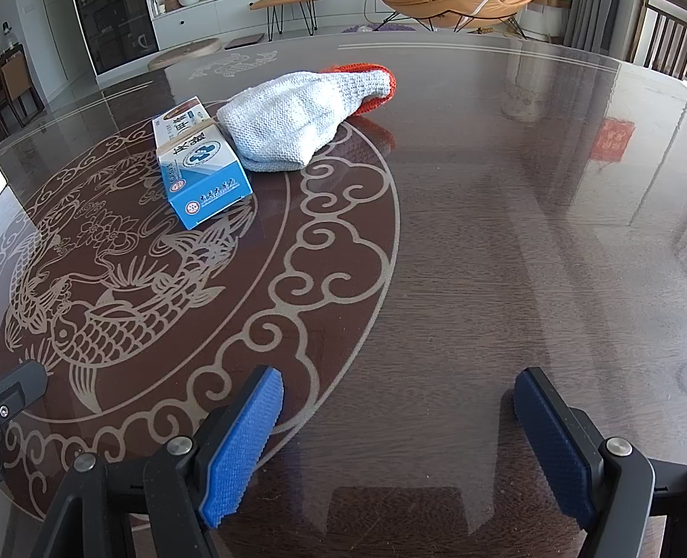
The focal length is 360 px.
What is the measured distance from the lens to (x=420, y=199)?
17.9 centimetres

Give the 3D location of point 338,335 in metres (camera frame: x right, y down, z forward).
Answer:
(-0.002, 0.022, 0.137)

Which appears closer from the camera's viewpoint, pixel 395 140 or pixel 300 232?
pixel 300 232

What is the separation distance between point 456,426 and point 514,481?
2.8 centimetres

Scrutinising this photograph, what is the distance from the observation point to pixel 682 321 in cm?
11.4

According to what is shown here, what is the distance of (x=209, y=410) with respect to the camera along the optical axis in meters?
0.123

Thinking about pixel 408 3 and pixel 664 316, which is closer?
pixel 664 316

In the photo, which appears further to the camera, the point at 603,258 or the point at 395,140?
the point at 395,140

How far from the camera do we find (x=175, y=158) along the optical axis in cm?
18.7

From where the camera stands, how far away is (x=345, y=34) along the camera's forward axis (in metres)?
0.391

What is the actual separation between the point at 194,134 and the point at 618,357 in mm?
253

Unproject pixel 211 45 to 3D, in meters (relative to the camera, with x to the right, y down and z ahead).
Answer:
(-1.027, -1.674, 2.128)

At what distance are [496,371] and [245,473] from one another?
3.58 inches

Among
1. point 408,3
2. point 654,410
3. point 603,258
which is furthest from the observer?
point 408,3

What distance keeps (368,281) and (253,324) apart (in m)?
0.051

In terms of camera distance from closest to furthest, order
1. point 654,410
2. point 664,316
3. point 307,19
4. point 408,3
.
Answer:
point 654,410, point 664,316, point 408,3, point 307,19

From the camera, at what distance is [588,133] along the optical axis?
0.693 ft

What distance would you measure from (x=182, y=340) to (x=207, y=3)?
3066 millimetres

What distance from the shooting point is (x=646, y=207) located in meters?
0.160

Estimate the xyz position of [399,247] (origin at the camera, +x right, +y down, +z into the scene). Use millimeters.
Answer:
(25, -14, 160)

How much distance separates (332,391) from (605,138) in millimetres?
262

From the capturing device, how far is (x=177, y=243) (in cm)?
18.0

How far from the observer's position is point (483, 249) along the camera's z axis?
15.4 cm
